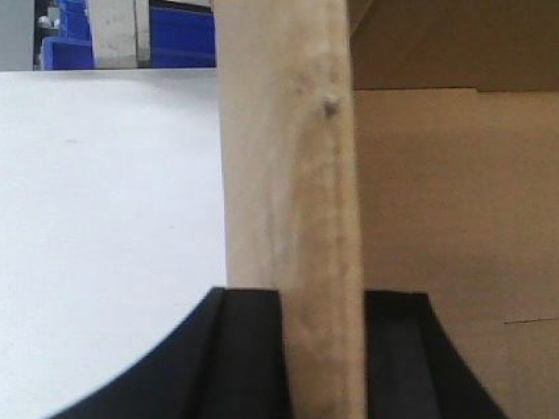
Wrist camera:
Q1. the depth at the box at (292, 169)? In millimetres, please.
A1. 94 millimetres.

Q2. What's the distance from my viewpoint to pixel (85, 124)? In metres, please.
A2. 0.632 metres.

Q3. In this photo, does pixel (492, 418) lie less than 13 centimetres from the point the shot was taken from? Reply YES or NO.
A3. YES.

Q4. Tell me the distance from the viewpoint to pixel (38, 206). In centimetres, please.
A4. 59.0 centimetres.

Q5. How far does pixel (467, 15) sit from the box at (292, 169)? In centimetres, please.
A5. 22.1 centimetres.

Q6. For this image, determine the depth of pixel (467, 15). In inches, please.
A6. 11.2 inches.

